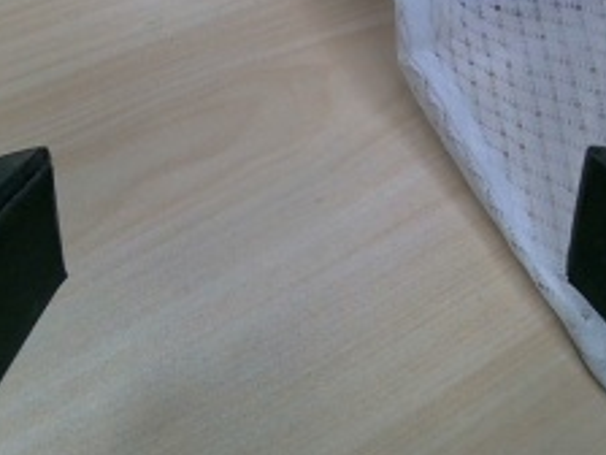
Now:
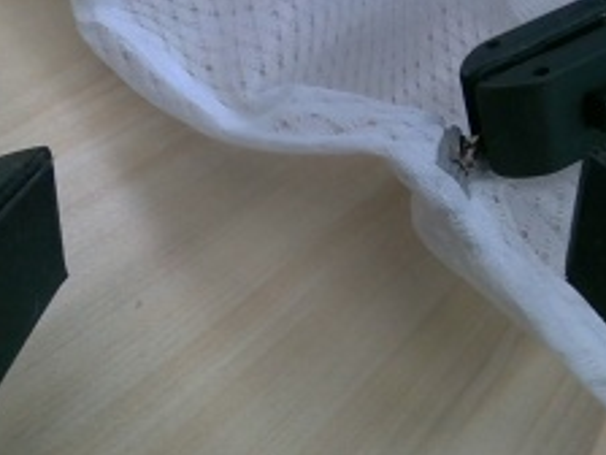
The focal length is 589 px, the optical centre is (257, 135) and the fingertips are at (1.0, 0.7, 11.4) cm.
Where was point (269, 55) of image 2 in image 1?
[584, 86]
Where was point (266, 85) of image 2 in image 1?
[583, 117]
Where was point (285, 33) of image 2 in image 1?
[600, 63]
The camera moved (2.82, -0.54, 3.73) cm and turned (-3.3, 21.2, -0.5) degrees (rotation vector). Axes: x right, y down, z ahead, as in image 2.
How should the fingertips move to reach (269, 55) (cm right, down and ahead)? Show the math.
Match in image 1: (584, 86)
Lens distortion: small
Without the rotation = (584, 86) rotated by (3.3, -21.2, 0.5) degrees = (340, 61)
Disparity in x = 340 − 269 = 71 px
Pixels from centre = 340 − 257 = 83 px
Depth = (focal length × move right − pixels from centre × move ahead) / disparity = (589 × 2.82 − 83 × 3.73) / 71 = (1660.98 − 309.59) / 71 = 1351.39 / 71 = 19.0 cm
Right of the camera = (x − centre x) × depth / focal length = (269 − 257) × 19.0 / 589 = 0.4 cm
Down from the camera = (y − centre y) × depth / focal length = (55 − 135) × 19.0 / 589 = -2.6 cm
From the fingertips = (right, down, depth) − fingertips = (0.4, -2.6, 19.0) − (1.0, 0.7, 11.4) = (-0.6, -3.3, 7.6) cm
Between the fingers? no
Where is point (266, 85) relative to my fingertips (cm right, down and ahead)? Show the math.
Match in image 1: (583, 117)
Lens distortion: small
Without the rotation = (583, 117) rotated by (3.3, -21.2, 0.5) degrees = (338, 88)
Disparity in x = 338 − 266 = 72 px
Pixels from centre = 338 − 257 = 81 px
Depth = (focal length × move right − pixels from centre × move ahead) / disparity = (589 × 2.82 − 81 × 3.73) / 72 = (1660.98 − 302.13) / 72 = 1358.85 / 72 = 18.9 cm
Right of the camera = (x − centre x) × depth / focal length = (266 − 257) × 18.9 / 589 = 0.3 cm
Down from the camera = (y − centre y) × depth / focal length = (85 − 135) × 18.9 / 589 = -1.6 cm
From the fingertips = (right, down, depth) − fingertips = (0.3, -1.6, 18.9) − (1.0, 0.7, 11.4) = (-0.7, -2.3, 7.5) cm
Between the fingers? no
